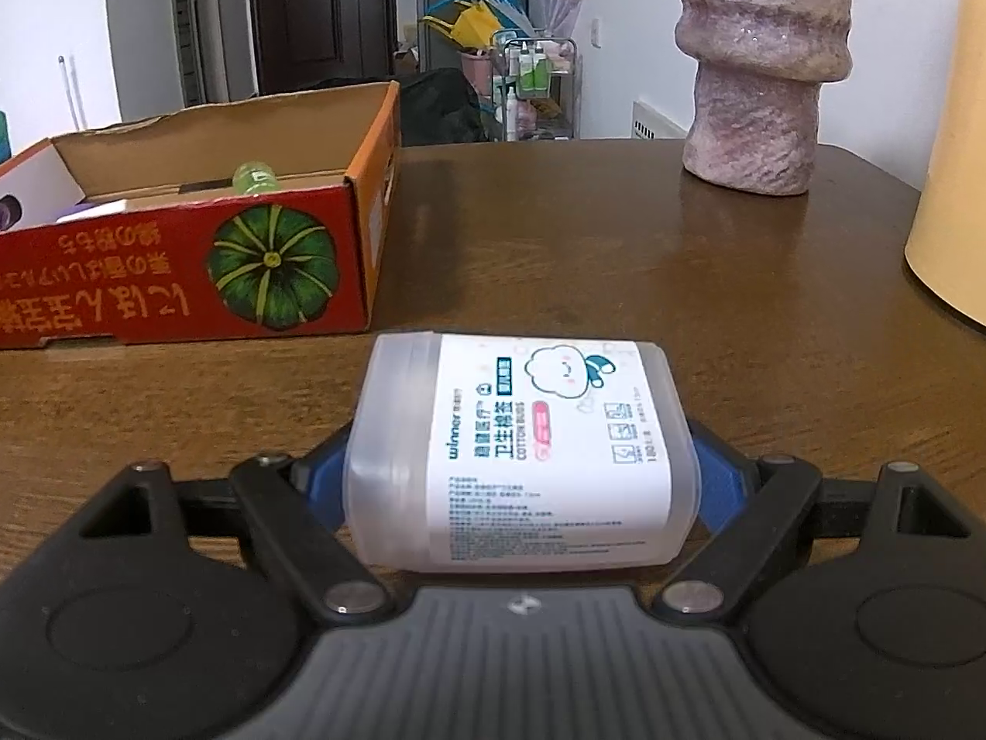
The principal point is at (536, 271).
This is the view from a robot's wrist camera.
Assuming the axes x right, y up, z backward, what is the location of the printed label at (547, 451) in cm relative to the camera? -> (0.4, -3.3, -11.7)
